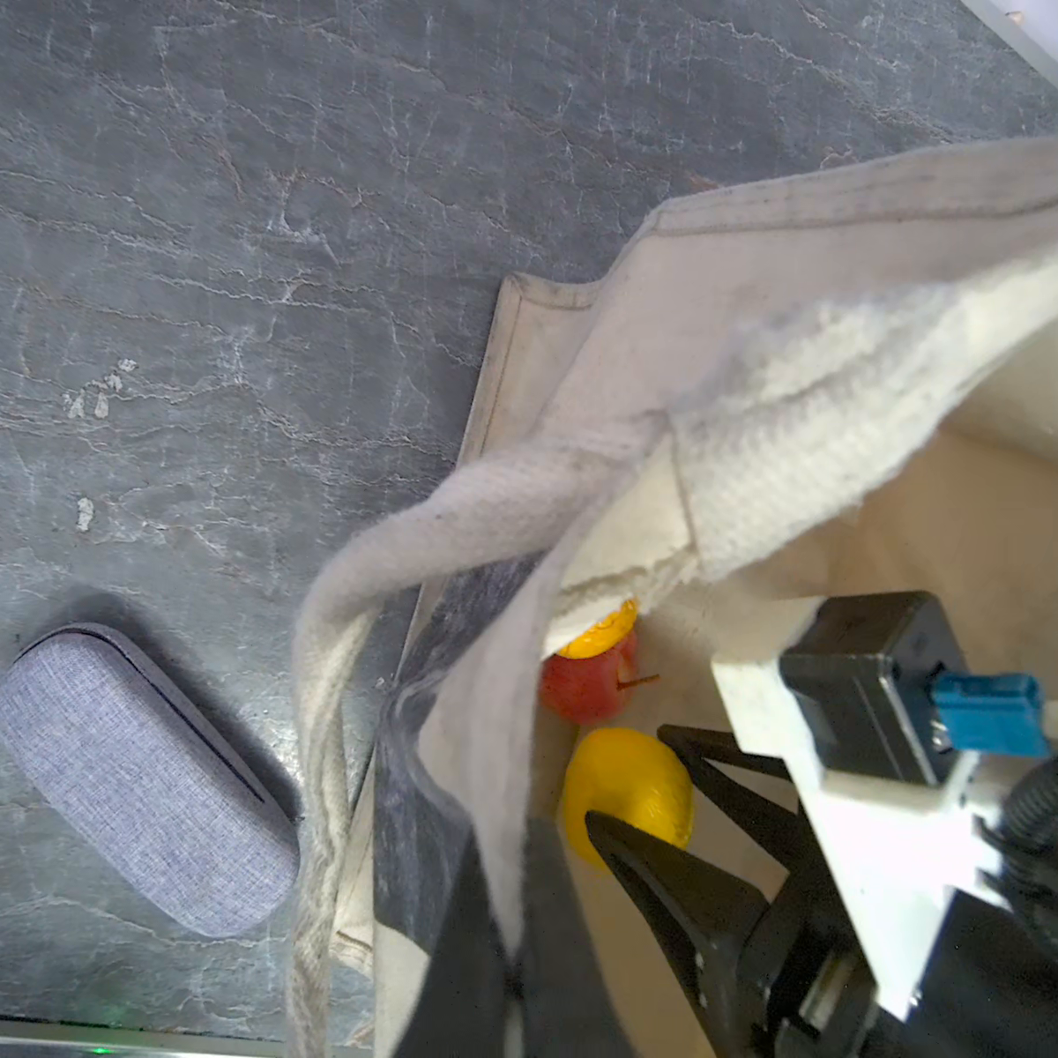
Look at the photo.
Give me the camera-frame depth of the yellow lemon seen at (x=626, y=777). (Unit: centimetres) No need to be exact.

24 cm.

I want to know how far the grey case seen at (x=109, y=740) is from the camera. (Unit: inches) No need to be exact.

10 in.

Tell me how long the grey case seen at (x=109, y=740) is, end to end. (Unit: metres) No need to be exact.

0.16 m.

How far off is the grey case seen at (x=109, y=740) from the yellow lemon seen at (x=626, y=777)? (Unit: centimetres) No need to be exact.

22 cm.

